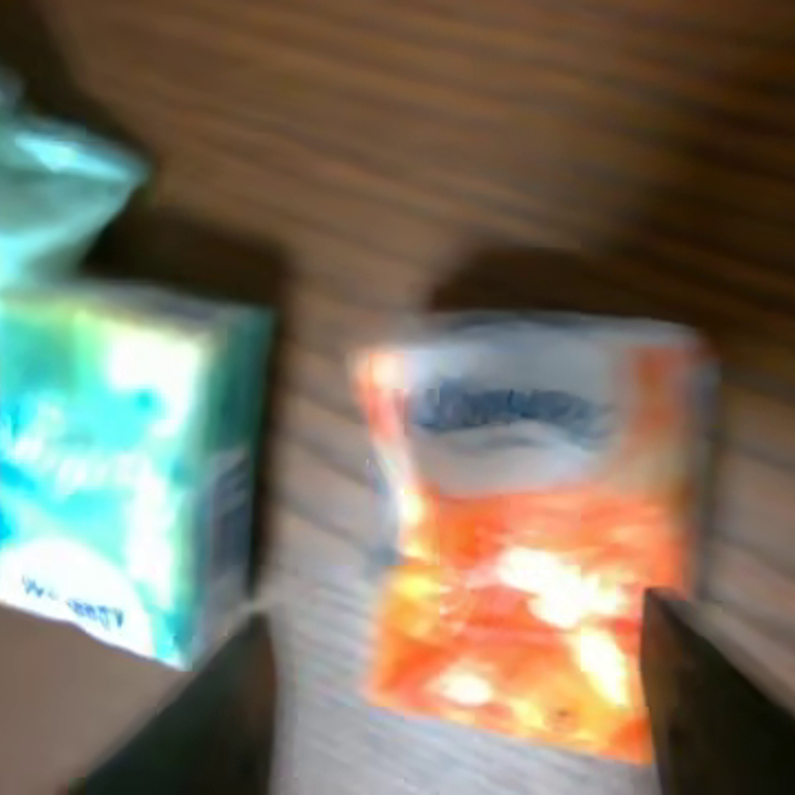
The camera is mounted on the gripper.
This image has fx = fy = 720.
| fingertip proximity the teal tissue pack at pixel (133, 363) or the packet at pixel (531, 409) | The packet |
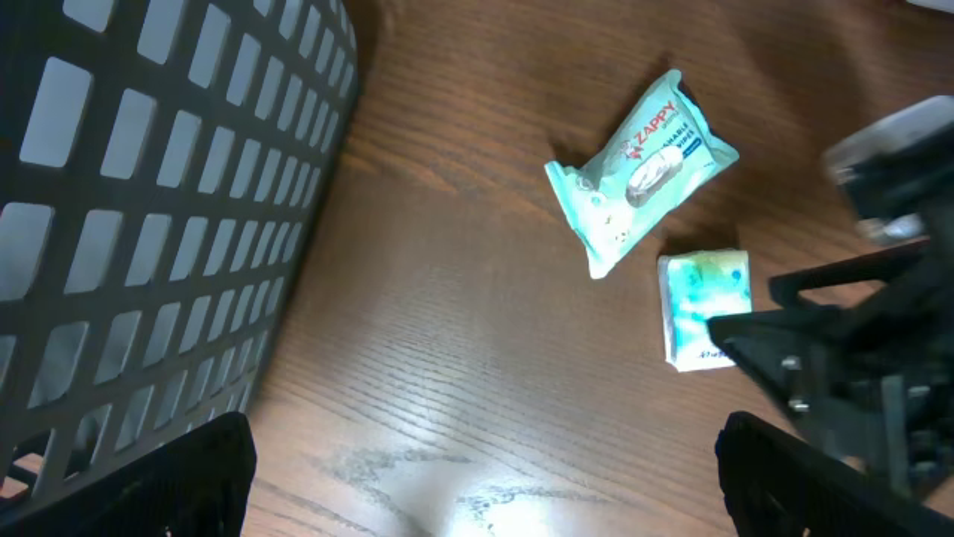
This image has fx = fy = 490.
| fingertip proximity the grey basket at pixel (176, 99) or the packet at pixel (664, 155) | The grey basket |
